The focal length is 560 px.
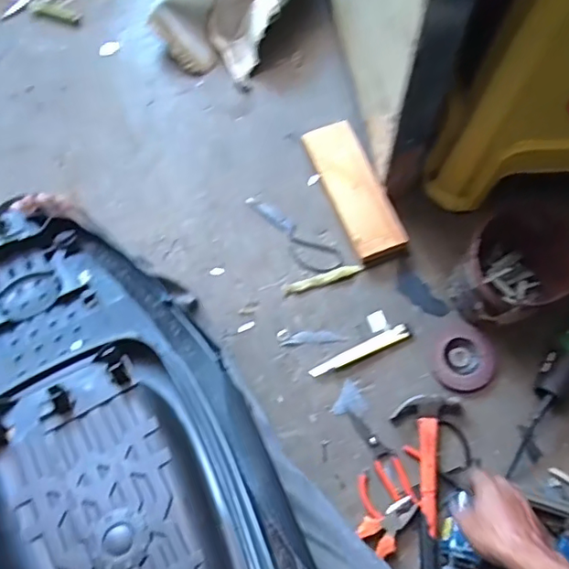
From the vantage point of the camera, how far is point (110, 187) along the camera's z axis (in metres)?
0.94

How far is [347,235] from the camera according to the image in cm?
88.7

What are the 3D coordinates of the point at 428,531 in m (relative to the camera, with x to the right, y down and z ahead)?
(0.194, 0.334, 0.761)

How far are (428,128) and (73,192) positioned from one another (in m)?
0.59

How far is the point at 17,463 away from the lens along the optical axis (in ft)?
1.55

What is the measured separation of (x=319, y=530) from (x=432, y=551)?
333 mm

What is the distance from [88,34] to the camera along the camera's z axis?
39.95 inches

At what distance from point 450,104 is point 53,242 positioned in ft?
1.86

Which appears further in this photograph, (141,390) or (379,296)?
(379,296)

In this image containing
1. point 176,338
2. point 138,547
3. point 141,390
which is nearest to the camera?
point 138,547

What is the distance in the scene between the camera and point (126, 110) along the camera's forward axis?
978mm

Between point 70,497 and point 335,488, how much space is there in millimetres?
428

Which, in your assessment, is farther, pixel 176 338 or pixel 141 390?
pixel 176 338

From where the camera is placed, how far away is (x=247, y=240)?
913 millimetres

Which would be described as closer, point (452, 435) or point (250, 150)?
point (452, 435)

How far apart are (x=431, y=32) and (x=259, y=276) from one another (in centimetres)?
44.1

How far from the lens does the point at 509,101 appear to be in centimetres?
70.9

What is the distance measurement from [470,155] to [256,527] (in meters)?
0.62

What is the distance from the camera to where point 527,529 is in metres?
0.55

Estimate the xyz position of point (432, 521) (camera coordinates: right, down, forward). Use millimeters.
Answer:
(200, 321, 763)

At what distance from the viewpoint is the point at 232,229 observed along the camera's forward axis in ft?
3.01

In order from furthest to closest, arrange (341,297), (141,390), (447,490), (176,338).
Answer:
(341,297) → (447,490) → (176,338) → (141,390)

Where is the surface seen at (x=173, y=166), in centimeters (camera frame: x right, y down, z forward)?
(-18.8, -20.1, 95.5)
